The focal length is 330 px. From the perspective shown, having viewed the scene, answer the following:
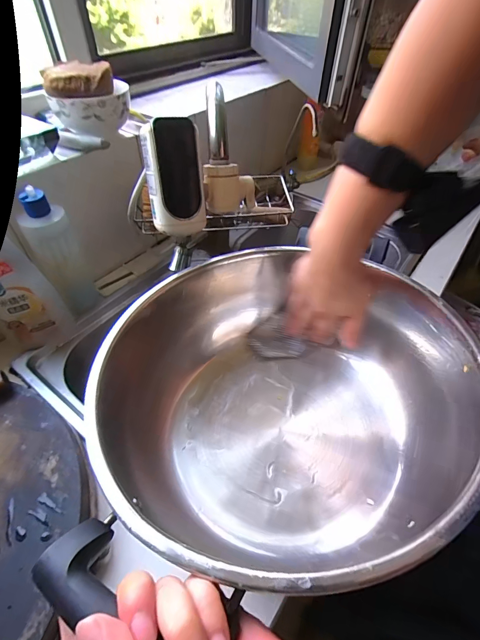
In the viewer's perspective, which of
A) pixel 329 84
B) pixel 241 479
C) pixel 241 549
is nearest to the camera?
pixel 241 549

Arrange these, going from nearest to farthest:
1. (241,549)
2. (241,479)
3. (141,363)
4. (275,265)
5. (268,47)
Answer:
(241,549) < (241,479) < (141,363) < (275,265) < (268,47)

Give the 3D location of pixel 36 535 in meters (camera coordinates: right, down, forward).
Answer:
(-0.202, 0.213, 0.326)

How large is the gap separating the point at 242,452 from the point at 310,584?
0.194 m

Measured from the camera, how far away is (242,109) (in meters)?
0.967

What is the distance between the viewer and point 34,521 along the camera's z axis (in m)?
0.335

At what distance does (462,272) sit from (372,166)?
3.748ft

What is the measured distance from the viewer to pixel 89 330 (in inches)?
21.76

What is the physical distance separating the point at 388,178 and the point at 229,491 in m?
0.306

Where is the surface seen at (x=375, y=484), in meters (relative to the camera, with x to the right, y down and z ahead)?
(0.128, 0.155, 0.311)

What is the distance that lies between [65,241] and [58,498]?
0.348m

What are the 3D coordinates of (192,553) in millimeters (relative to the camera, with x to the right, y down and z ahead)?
(-26, 125, 177)

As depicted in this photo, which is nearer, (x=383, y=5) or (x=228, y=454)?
(x=228, y=454)

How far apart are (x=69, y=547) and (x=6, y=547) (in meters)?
0.217

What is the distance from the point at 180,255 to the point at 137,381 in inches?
6.94

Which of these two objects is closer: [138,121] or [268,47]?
[138,121]

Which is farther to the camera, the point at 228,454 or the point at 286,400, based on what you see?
the point at 286,400

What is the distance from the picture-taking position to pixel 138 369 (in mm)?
360

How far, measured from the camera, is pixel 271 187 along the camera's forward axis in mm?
852

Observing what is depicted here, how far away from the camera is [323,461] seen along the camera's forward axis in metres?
0.337

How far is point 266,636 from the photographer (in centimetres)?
16.1

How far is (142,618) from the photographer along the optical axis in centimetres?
14.9

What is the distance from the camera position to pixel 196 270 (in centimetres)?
38.5
